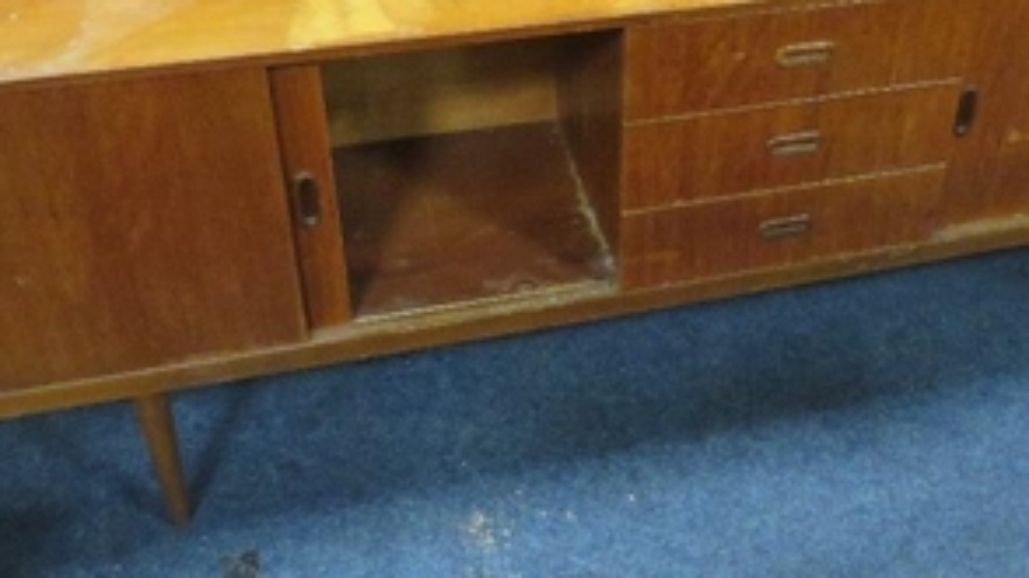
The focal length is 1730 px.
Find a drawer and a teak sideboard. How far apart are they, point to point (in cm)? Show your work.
Drawer: at (796, 54), depth ≈ 217.0 cm
Teak sideboard: at (596, 85), depth ≈ 228.8 cm
Difference across the image ≈ 25.8 cm
Depth difference = 228.8 − 217.0 = 11.8 cm
Straight-line distance = √(difference across the image² + depth difference²) = √(25.8² + 11.8²) = 28.4 cm
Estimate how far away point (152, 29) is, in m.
1.990
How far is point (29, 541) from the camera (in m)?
2.300
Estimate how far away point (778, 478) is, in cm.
243.7
